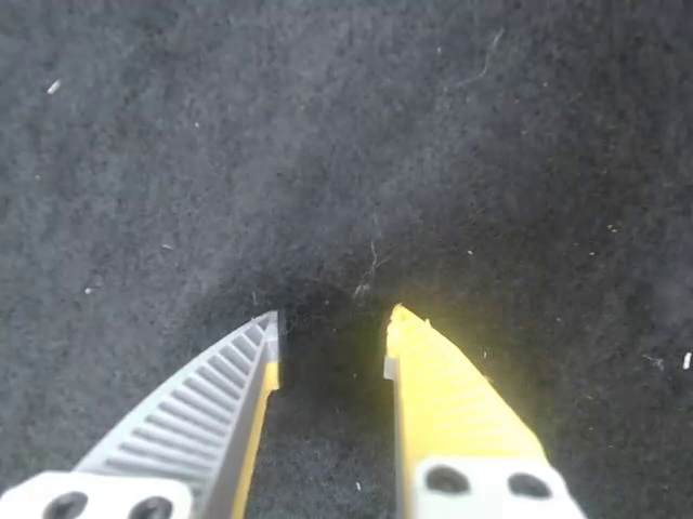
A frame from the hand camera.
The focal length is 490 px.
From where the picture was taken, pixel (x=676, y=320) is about 10.4 cm away.
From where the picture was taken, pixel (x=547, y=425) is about 11.1 cm away.
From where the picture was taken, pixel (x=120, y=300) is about 9.6 cm away.
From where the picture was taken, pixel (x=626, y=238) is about 9.8 cm away.
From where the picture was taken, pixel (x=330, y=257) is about 9.6 cm away.
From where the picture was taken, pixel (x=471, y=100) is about 8.8 cm away.
